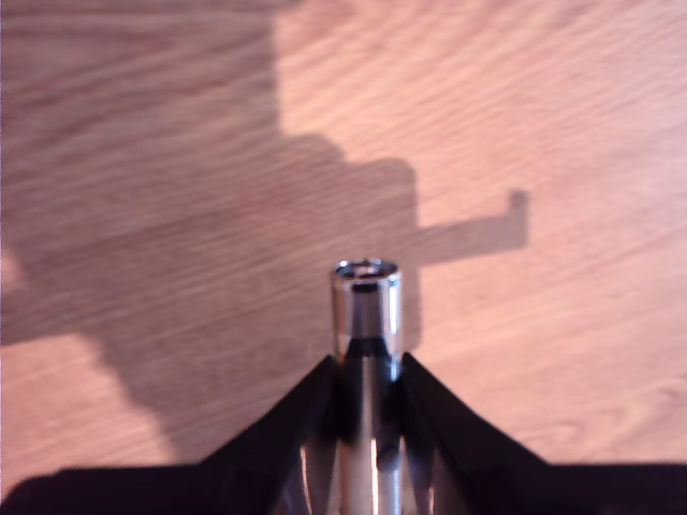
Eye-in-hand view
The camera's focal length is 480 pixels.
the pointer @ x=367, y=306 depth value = 116 mm
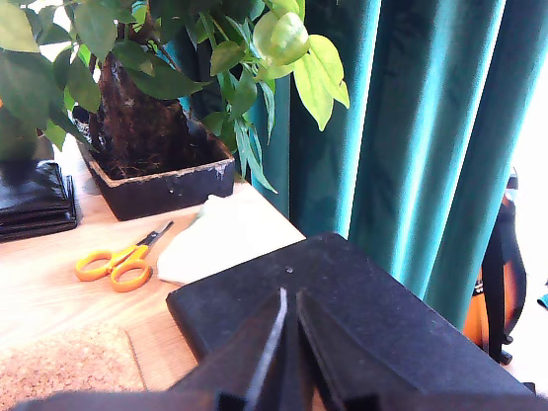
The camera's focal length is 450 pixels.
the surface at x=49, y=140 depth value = 451 mm
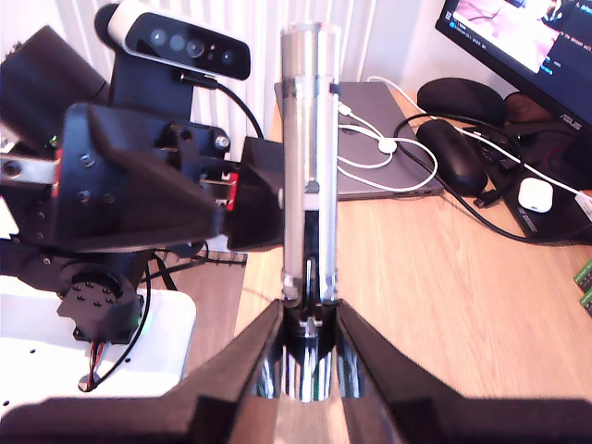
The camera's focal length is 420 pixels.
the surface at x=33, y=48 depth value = 224 mm
